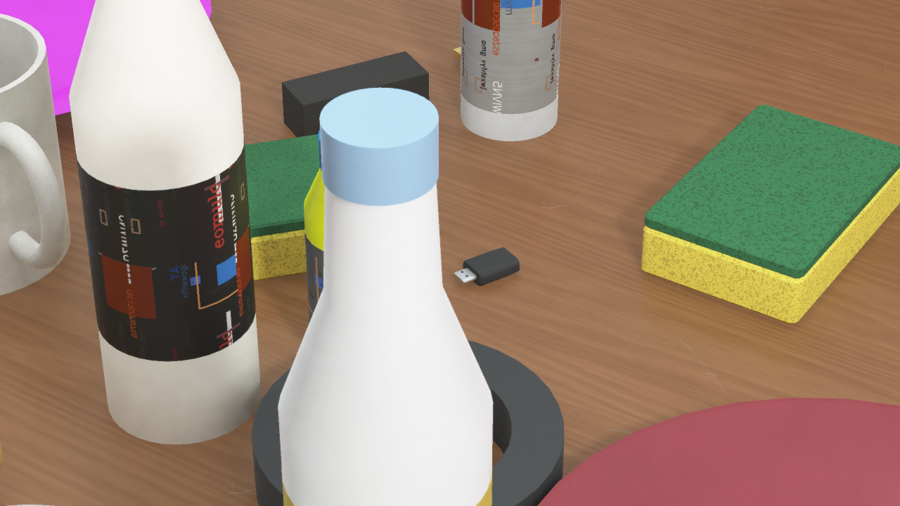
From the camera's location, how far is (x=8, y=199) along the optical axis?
0.803 metres

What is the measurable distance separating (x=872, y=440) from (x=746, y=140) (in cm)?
19.5

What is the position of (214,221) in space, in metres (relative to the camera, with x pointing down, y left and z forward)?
(-0.011, 0.084, 0.696)

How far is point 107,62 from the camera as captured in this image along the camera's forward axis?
0.663 m

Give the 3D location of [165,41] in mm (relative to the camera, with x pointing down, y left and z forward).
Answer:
(-72, 96, 660)

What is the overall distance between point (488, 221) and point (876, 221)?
17.0 cm

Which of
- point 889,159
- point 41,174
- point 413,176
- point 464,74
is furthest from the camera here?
point 464,74

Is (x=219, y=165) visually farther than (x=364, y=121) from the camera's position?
Yes

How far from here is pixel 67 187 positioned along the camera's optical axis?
89.4cm

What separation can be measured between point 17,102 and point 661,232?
27.0 cm

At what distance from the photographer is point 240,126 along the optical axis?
2.284 ft

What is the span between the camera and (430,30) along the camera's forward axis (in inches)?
40.13

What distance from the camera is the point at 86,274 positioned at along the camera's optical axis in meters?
0.837

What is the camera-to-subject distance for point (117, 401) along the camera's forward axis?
0.746 m

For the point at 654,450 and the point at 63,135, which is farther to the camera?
the point at 63,135

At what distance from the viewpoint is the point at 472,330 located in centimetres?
80.4

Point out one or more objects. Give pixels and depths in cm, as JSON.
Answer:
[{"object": "plug", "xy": [488, 267], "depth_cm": 82.9}, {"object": "bottle", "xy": [384, 329], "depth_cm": 51.0}]

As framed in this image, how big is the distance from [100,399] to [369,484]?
0.886 ft
